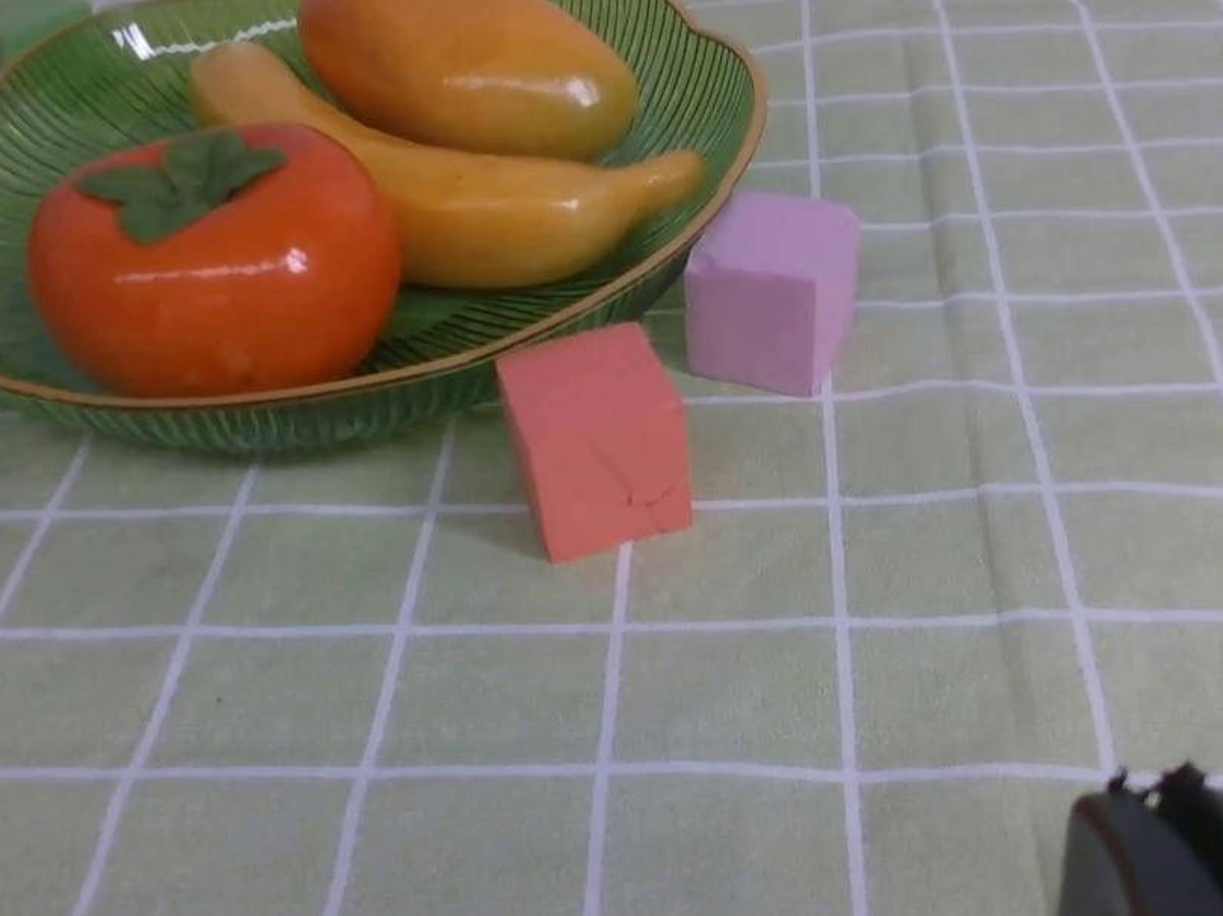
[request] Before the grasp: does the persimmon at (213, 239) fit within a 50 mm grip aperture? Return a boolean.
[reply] False
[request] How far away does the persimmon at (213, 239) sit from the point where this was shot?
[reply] Around 31.5 cm.
